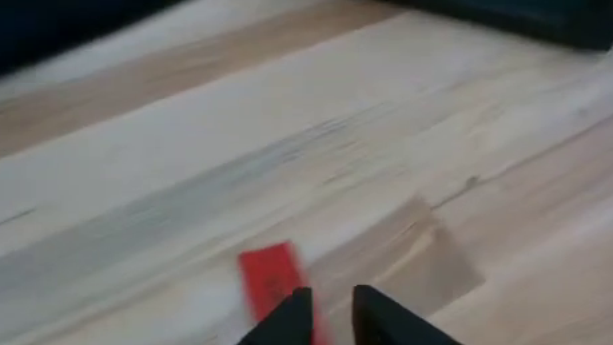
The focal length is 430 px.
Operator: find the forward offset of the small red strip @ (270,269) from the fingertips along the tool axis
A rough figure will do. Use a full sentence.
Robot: Looking down the gripper's axis, the fingertips are behind the small red strip @ (270,269) by 4 centimeters.
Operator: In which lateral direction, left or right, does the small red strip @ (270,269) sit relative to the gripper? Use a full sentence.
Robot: To grasp the small red strip @ (270,269), the jaws have to slide left.
